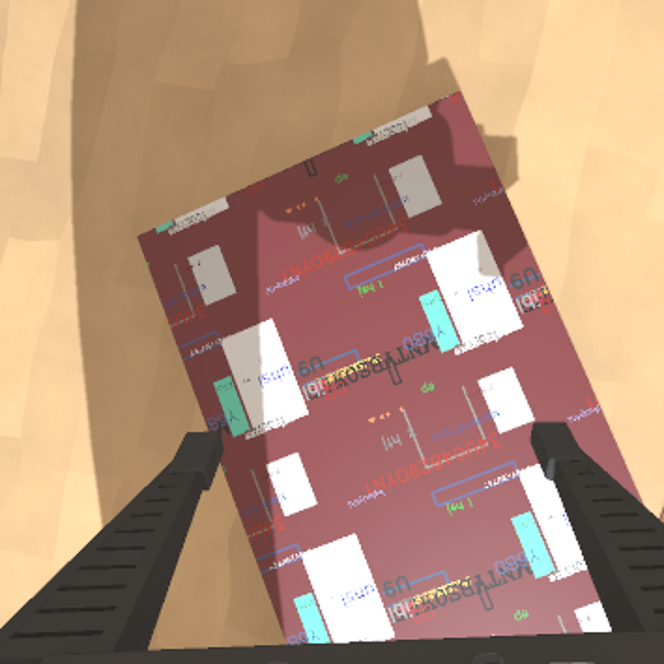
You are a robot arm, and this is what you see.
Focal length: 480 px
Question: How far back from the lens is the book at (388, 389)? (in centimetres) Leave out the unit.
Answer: 19.7

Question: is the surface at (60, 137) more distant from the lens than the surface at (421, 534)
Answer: yes

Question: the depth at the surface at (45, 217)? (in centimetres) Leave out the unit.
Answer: 26.6

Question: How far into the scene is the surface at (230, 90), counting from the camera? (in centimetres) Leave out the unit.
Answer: 24.3

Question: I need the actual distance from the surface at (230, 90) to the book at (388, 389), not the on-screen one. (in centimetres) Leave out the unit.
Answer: 17.0

